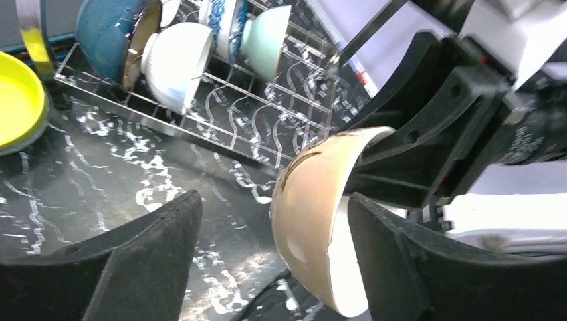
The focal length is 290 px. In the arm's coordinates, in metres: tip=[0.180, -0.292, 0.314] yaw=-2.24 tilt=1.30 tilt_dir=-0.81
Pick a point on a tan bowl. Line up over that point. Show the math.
Tan bowl: at (309, 203)
Going straight down, the gripper lands at: (178, 250)
Offset right in the image ≈ 0.018 m
Offset up in the image ≈ -0.002 m
Image right, in the arm's axes = (cos(yaw), sin(yaw)) = (cos(-2.24), sin(-2.24)) = (-0.620, -0.784)
Image up, in the arm's axes = (-sin(yaw), cos(yaw)) = (0.784, -0.620)
Move = offset right · image right + offset up · image up = 0.018 · (-0.620, -0.784) + (-0.002) · (0.784, -0.620) = (-0.013, -0.013) m
Goal = tip + move = (0.180, -0.292) + (-0.013, -0.013) = (0.167, -0.305) m
Distance to move = √((-0.013)² + (-0.013)²) = 0.018 m
Lined up already (within 0.02 m)? 0.018 < 0.02, so yes
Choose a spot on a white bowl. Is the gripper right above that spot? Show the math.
White bowl: at (176, 56)
Going straight down, the gripper lands at: (178, 250)
Offset right in the image ≈ -0.051 m
Offset up in the image ≈ 0.200 m
Image right, in the arm's axes = (cos(yaw), sin(yaw)) = (cos(-2.24), sin(-2.24)) = (-0.620, -0.784)
Image up, in the arm's axes = (-sin(yaw), cos(yaw)) = (0.784, -0.620)
Move = offset right · image right + offset up · image up = -0.051 · (-0.620, -0.784) + 0.200 · (0.784, -0.620) = (0.188, -0.084) m
Goal = tip + move = (0.180, -0.292) + (0.188, -0.084) = (0.368, -0.376) m
Distance to move = √(0.188² + (-0.084)²) = 0.206 m
Lined up (within 0.02 m)? 0.206 ≥ 0.02, so no
